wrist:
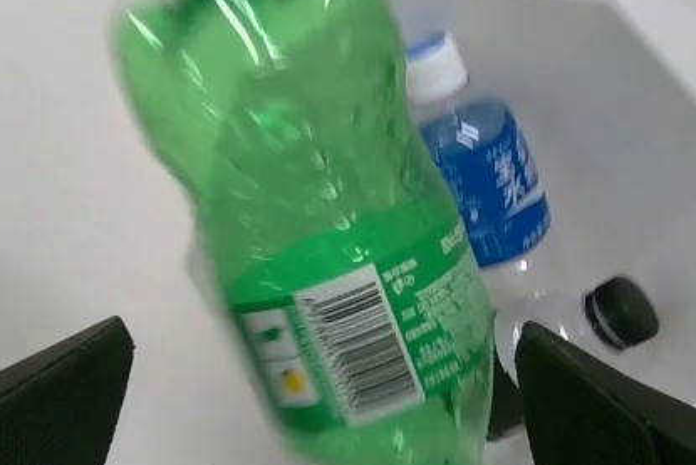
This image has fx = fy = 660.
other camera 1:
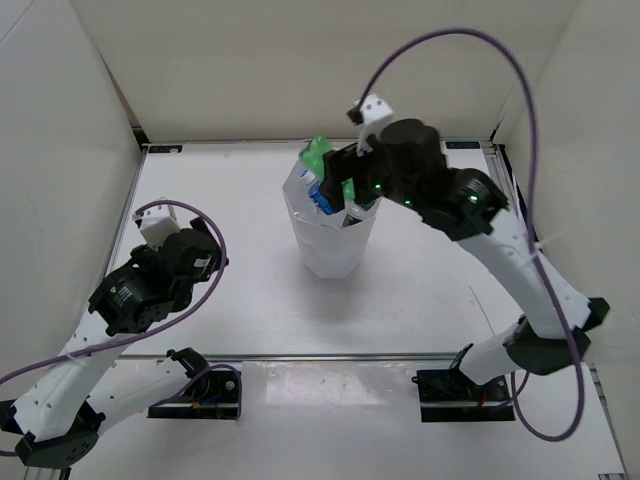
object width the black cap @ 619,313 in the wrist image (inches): 1.1
